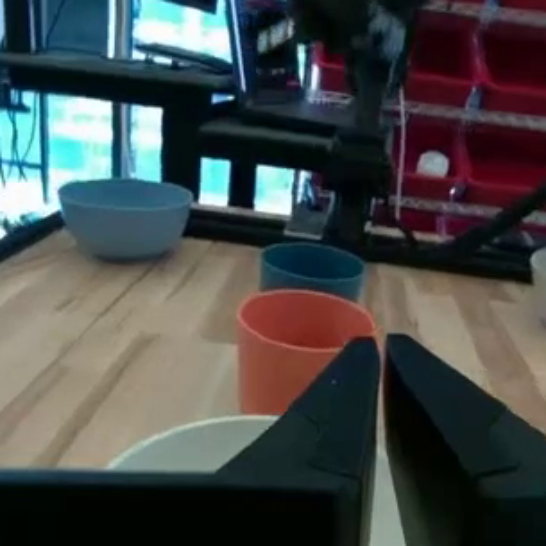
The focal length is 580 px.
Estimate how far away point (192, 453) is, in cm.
26.2
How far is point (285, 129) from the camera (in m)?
1.095
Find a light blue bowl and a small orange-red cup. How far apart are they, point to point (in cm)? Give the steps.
Light blue bowl: at (126, 213), depth ≈ 62.2 cm
Small orange-red cup: at (301, 324), depth ≈ 43.6 cm
Difference across the image ≈ 21.9 cm
Depth difference = 62.2 − 43.6 = 18.6 cm
Distance = √(difference across the image² + depth difference²) = √(21.9² + 18.6²) = 28.7 cm
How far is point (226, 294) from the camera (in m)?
0.612
